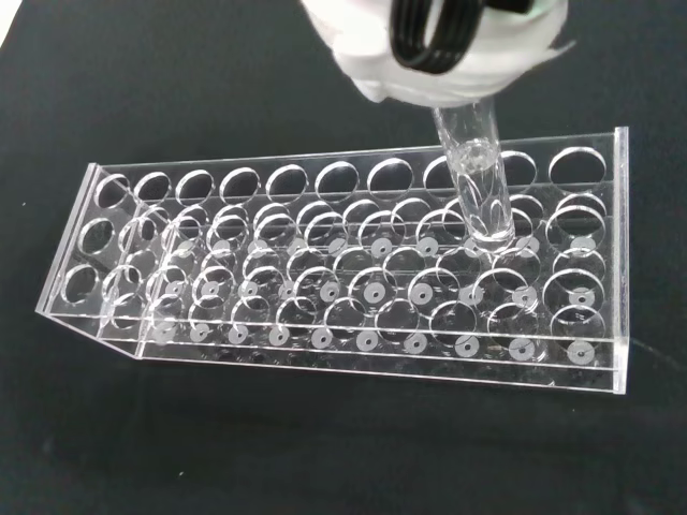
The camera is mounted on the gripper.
How much extra depth does the surface at 164,31 have over the surface at 349,200? Roughly is fine. Answer: Roughly 15cm.
the surface at 341,187 vs the surface at 12,429, which is further away Answer: The surface at 12,429.
Give the 3D distance separating the surface at 341,187 and the surface at 54,167. Roughly is fine. Answer: Roughly 24cm.
Distance of the surface at 164,31 relative to the surface at 349,200? Roughly is fine. Answer: Roughly 24cm.
Depth reading at the surface at 54,167? Roughly is fine. Answer: Roughly 45cm.
Depth of the surface at 64,218 from the viewer? Roughly is fine. Answer: Roughly 43cm.
what is distance of the surface at 264,248 to the camera
Roughly is fine. Answer: Roughly 34cm.
For the log: distance between the surface at 264,248 and the surface at 64,218? Roughly is fine. Answer: Roughly 17cm.
